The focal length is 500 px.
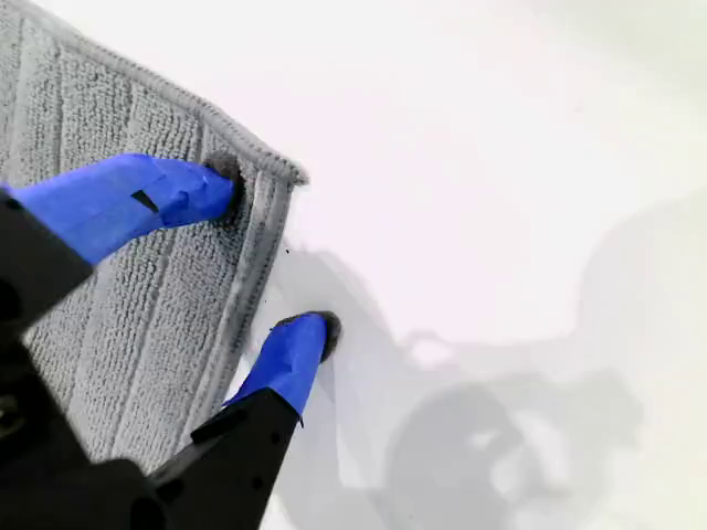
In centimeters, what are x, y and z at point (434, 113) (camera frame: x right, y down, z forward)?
(1.9, -3.8, 12.6)

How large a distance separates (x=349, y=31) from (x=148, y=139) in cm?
8.0

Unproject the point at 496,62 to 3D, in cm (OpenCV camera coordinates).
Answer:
(3.3, -4.7, 11.8)

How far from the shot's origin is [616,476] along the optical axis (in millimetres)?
122

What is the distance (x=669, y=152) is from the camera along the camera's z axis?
10.6 centimetres

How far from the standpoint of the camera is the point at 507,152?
4.73 inches

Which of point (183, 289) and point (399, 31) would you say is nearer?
point (399, 31)

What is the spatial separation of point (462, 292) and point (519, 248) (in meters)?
0.018

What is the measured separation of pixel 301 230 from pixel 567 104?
78 millimetres

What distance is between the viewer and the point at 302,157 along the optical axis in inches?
5.66

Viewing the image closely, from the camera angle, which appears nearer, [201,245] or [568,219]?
[568,219]

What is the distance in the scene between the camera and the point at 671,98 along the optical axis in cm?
10.4

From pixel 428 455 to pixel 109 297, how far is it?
0.423 ft

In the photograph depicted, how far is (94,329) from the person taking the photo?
0.641 ft

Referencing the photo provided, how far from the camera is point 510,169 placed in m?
0.120

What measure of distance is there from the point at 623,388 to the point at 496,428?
1.31 inches

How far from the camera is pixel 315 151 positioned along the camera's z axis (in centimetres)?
14.2

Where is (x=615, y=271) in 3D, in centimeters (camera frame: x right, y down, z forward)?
(5.9, 0.2, 11.5)

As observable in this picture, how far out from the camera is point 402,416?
0.473 feet

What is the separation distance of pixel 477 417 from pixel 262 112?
0.106m
